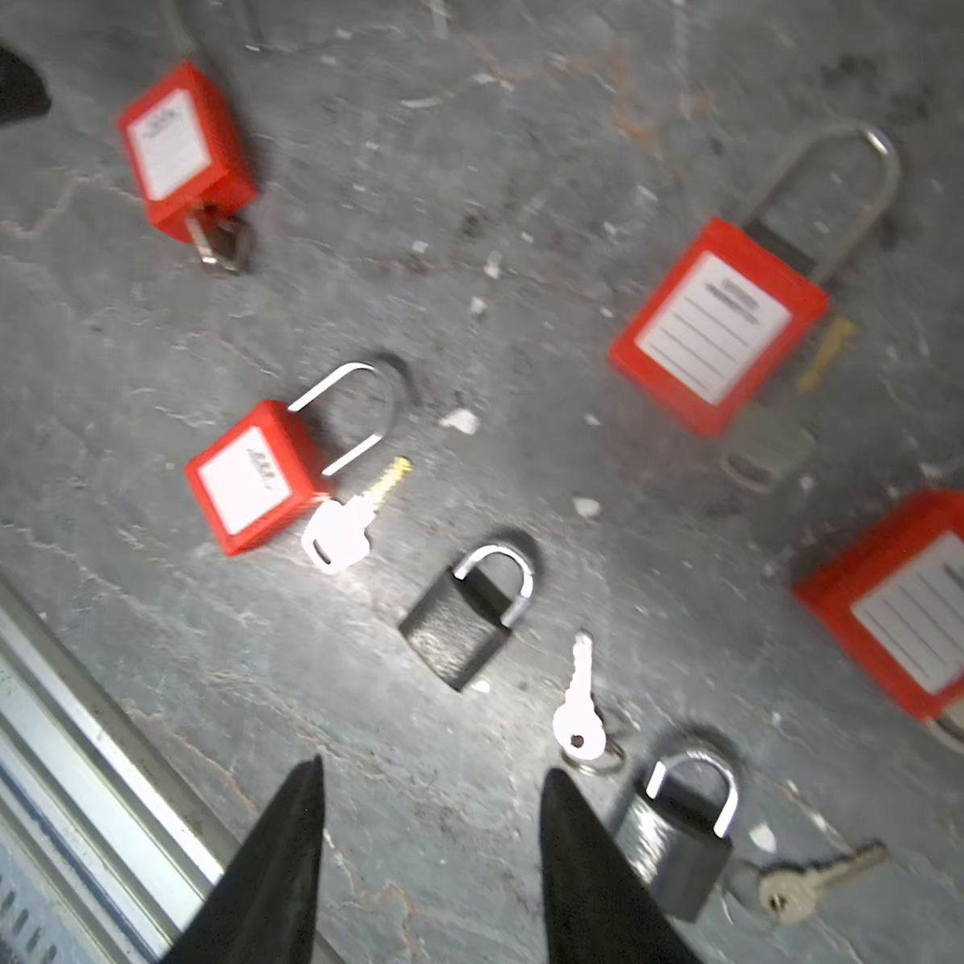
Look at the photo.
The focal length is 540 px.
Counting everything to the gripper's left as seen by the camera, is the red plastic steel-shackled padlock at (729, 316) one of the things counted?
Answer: no
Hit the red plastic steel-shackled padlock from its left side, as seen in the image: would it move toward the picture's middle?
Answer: no
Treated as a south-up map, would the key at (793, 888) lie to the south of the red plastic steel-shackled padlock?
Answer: no
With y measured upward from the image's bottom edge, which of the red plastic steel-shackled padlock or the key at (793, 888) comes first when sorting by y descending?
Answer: the red plastic steel-shackled padlock
